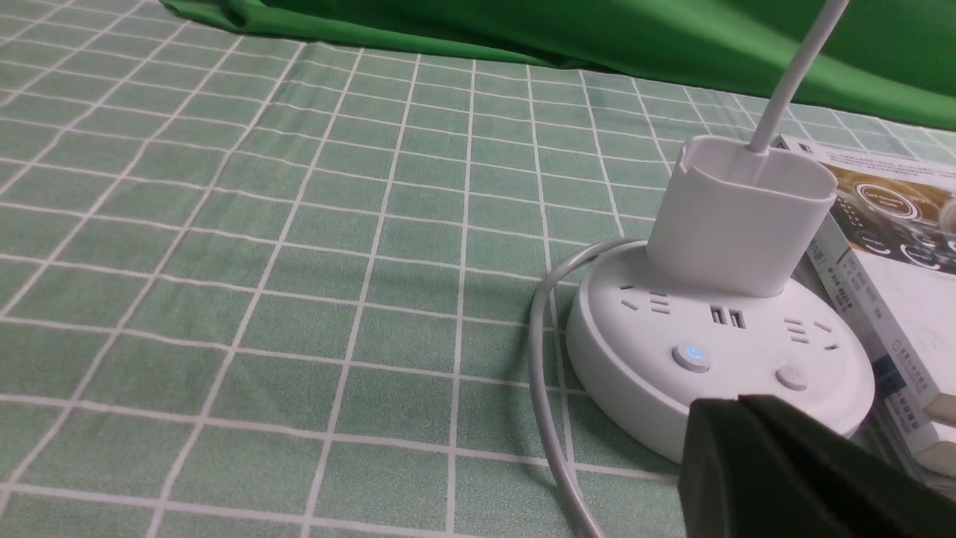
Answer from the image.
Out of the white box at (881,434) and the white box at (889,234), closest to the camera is the white box at (881,434).
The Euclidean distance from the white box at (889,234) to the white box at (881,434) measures 0.131 meters.
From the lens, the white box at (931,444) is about 0.275 meters away.
